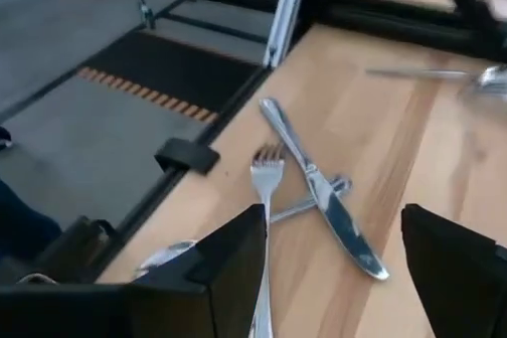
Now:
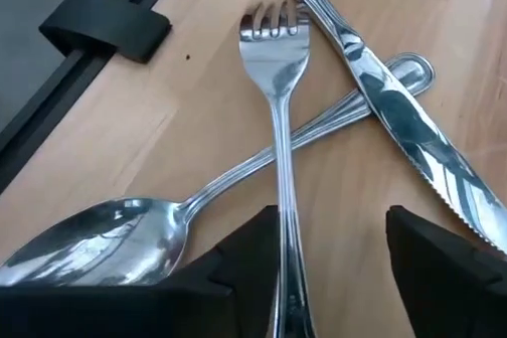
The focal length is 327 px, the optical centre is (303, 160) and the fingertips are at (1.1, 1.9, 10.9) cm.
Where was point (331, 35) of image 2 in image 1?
[299, 163]
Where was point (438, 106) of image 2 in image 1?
[352, 201]
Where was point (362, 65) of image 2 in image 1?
[312, 181]
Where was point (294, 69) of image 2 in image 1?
[275, 181]
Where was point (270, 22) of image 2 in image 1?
[269, 161]
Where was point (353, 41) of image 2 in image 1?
[312, 167]
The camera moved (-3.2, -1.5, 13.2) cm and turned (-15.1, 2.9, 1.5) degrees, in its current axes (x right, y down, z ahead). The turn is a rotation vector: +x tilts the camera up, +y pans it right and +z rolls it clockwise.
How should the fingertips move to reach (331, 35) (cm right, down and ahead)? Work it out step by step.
Same point in image 1: (299, 163)
Lens distortion: small
With the camera's turn undone = (299, 163) rotated by (15.1, -2.9, -1.5) degrees = (281, 75)
Parallax in x = 281 − 331 = -50 px
Pixels from centre = 281 − 303 = -22 px
Depth = (focal length × move right − pixels from centre × move ahead) / parallax = (327 × (-3.2) − (-22) × 13.2) / (-50) = (-1046.4 − (-290.4)) / (-50) = -756 / (-50) = 15.1 cm
Right of the camera = (x − centre x) × depth / focal length = (331 − 303) × 15.1 / 327 = 1.3 cm
Down from the camera = (y − centre y) × depth / focal length = (35 − 160) × 15.1 / 327 = -5.8 cm
From the fingertips = (right, down, depth) − fingertips = (1.3, -5.8, 15.1) − (1.1, 1.9, 10.9) = (0.2, -7.7, 4.2) cm
Is that point where the fingertips would close? no
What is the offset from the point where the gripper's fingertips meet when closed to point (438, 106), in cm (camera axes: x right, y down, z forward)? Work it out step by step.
Same point in image 1: (352, 201)
Lens distortion: small
With the camera's turn undone = (352, 201) rotated by (15.1, -2.9, -1.5) degrees = (335, 113)
Parallax in x = 335 − 438 = -103 px
Pixels from centre = 335 − 303 = 32 px
Depth = (focal length × move right − pixels from centre × move ahead) / parallax = (327 × (-3.2) − 32 × 13.2) / (-103) = (-1046.4 − 422.4) / (-103) = -1468.8 / (-103) = 14.3 cm
Right of the camera = (x − centre x) × depth / focal length = (438 − 303) × 14.3 / 327 = 5.9 cm
Down from the camera = (y − centre y) × depth / focal length = (106 − 160) × 14.3 / 327 = -2.4 cm
From the fingertips = (right, down, depth) − fingertips = (5.9, -2.4, 14.3) − (1.1, 1.9, 10.9) = (4.8, -4.3, 3.4) cm
Is that point where the fingertips would close? no
